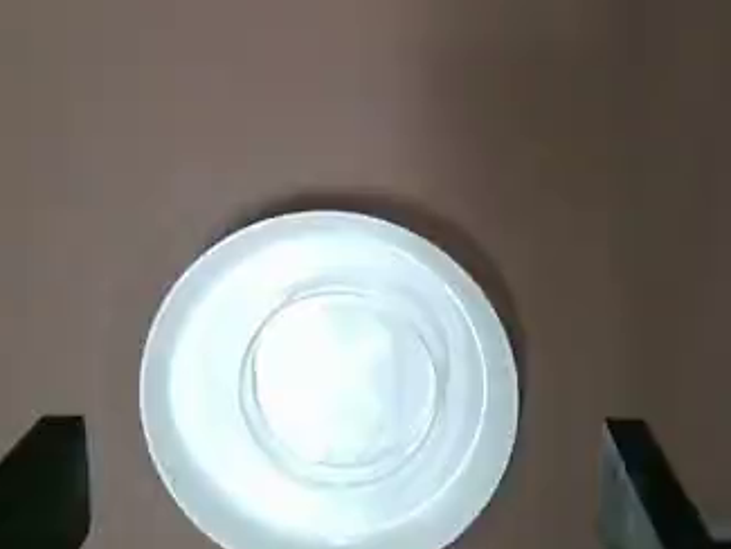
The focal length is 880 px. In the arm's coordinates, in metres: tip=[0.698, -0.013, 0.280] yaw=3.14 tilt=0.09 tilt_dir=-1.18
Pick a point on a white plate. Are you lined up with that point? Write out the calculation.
White plate: pixel (329, 367)
Where the gripper would land: (407, 233)
Offset right in the picture ≈ -0.040 m
Offset up in the picture ≈ -0.069 m
Picture right, in the arm's axes = (cos(yaw), sin(yaw)) = (cos(3.14), sin(3.14)) = (-1.000, 0.002)
Picture up, in the arm's axes = (-sin(yaw), cos(yaw)) = (-0.002, -1.000)
Move = offset right · picture right + offset up · picture up = -0.040 · (-1.000, 0.002) + (-0.069) · (-0.002, -1.000) = (0.040, 0.069) m
Goal = tip + move = (0.698, -0.013) + (0.040, 0.069) = (0.738, 0.056) m
Distance to move = √(0.040² + 0.069²) = 0.080 m
Lined up (within 0.02 m)? 0.080 ≥ 0.02, so no
